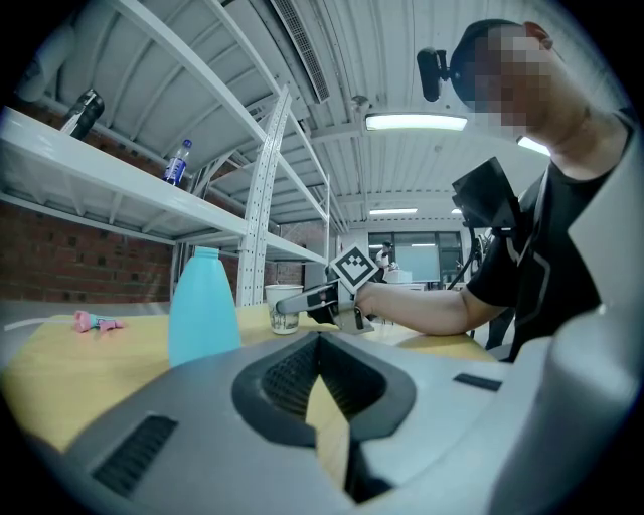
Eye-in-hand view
Prompt: If you stretched a string from the spot at pixel (x=376, y=152) straight to the spot at pixel (x=370, y=175), how long would it be? Tell me briefly.
Response: Roughly 620 mm in a straight line.

Prompt: i need the depth for the spot at pixel (x=242, y=340)
Tell me briefly.
Response: Estimated at 224 mm.

Prompt: Depth of the spot at pixel (x=376, y=152) from the viewer? Tell me briefly.
Response: 2094 mm from the camera.

Prompt: Check whether the distance from the camera to the spot at pixel (x=370, y=175) is below 1600 mm.
Response: no

Prompt: Estimate the extra distance from the camera to the spot at pixel (x=396, y=210) compared with the spot at pixel (x=216, y=156). Tell me briefly.
Response: Close to 2747 mm.

Prompt: Please compute the straight-line distance between the spot at pixel (x=216, y=156) and the spot at pixel (x=260, y=200). Tell me briefly.
Response: Roughly 434 mm in a straight line.

Prompt: need distance the spot at pixel (x=242, y=340) to the spot at pixel (x=266, y=141)
Tell me briefly.
Response: ~714 mm

